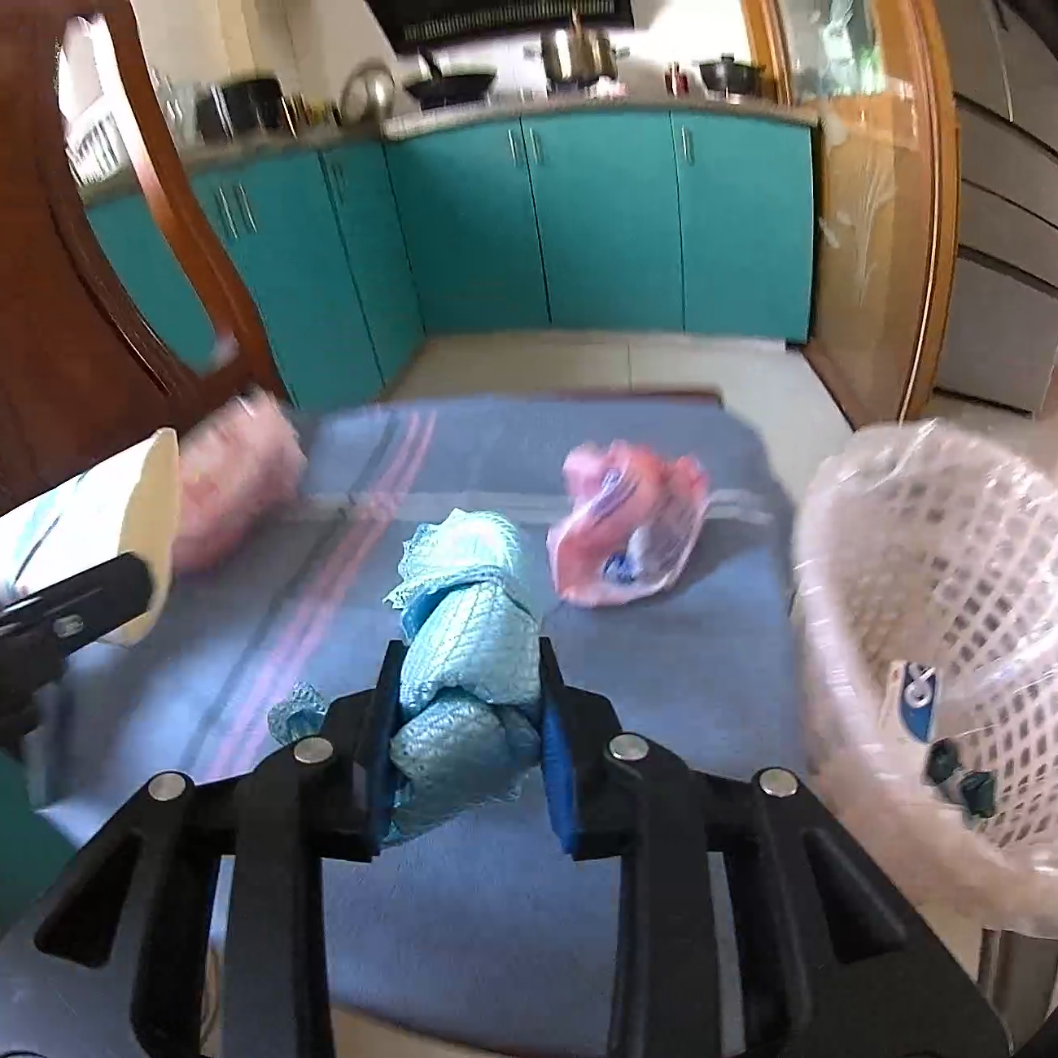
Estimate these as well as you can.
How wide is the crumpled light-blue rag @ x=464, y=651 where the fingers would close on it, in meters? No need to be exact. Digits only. 0.03
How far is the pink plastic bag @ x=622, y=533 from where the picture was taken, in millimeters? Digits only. 212
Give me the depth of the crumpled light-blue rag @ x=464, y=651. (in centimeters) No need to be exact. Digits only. 10
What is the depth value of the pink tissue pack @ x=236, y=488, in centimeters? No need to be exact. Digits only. 27
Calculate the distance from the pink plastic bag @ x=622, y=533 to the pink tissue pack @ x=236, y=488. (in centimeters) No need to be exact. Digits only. 21
